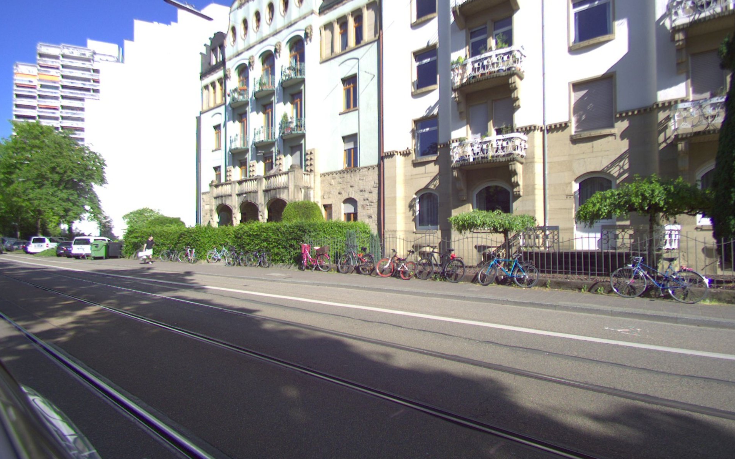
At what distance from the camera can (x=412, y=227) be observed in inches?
785

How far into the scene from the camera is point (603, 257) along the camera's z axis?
11.6 metres

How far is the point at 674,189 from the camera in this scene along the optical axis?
30.8 ft

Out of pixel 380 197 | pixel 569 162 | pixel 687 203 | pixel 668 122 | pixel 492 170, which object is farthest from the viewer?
pixel 380 197

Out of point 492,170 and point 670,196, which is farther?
point 492,170

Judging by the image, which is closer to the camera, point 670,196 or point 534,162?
point 670,196

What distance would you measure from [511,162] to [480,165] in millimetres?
1384

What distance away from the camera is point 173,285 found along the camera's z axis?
12.6 metres

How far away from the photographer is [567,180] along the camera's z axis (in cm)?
1544

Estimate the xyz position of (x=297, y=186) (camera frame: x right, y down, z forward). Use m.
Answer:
(-4.18, -2.49, 22.74)

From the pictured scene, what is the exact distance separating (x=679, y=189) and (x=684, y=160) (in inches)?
169

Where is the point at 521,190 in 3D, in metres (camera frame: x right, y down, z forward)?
(6.33, -1.55, 15.93)

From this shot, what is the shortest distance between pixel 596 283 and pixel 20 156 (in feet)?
201

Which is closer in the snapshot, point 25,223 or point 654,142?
point 654,142

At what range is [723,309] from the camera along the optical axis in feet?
24.6

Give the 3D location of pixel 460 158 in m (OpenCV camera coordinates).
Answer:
(4.09, -3.02, 16.85)

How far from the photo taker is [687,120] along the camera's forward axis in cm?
1236

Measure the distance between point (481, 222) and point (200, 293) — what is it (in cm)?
893

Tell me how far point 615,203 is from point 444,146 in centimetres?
953

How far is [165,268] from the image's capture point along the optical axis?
1975 centimetres

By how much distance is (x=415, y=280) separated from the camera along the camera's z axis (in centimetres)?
1246

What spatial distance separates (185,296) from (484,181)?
42.2 ft

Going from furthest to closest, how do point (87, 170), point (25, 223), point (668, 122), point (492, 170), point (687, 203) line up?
point (25, 223)
point (87, 170)
point (492, 170)
point (668, 122)
point (687, 203)
